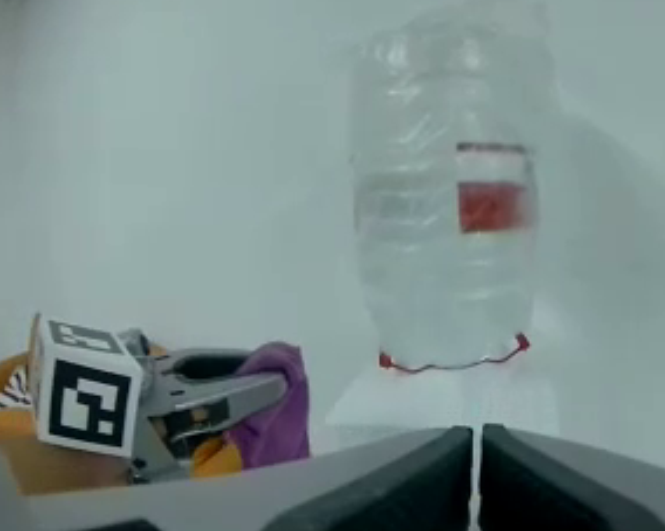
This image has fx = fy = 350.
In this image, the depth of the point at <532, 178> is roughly 14.3 inches.
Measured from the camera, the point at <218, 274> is 40.5 inches away.
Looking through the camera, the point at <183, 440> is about 11.0 inches away.
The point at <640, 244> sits 18.7 inches from the camera.
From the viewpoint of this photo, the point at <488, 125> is 13.3 inches away.
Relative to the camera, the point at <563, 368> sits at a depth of 23.5 inches.
